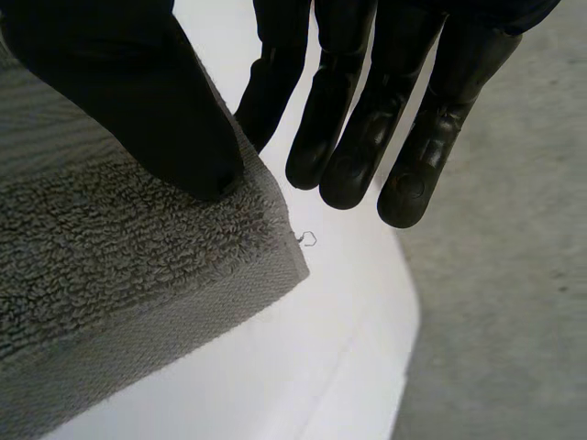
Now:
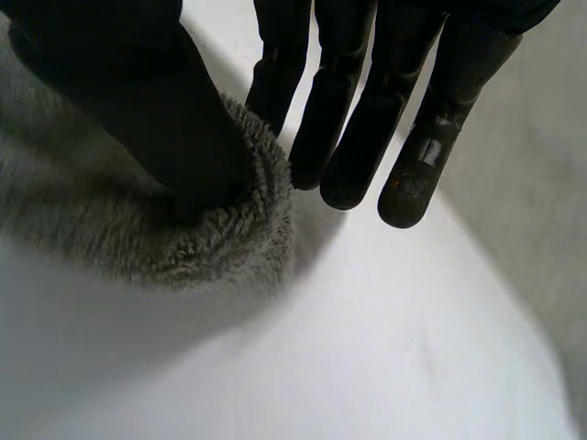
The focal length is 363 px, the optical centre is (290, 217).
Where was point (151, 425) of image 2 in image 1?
out of view
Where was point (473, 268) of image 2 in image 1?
[363, 217]
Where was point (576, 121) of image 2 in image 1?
[504, 89]
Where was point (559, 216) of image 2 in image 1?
[461, 184]
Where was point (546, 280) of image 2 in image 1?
[432, 242]
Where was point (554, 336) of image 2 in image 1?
[424, 294]
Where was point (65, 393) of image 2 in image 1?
out of view
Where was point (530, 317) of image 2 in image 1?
[409, 274]
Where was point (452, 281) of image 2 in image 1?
[328, 225]
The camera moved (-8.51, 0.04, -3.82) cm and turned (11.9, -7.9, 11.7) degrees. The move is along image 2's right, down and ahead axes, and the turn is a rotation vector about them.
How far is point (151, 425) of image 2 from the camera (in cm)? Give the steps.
Match in image 1: out of view, so can't triangulate
Depth ≈ 13.2 cm
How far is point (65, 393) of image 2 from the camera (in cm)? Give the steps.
Match in image 1: out of view, so can't triangulate
Depth ≈ 11.9 cm
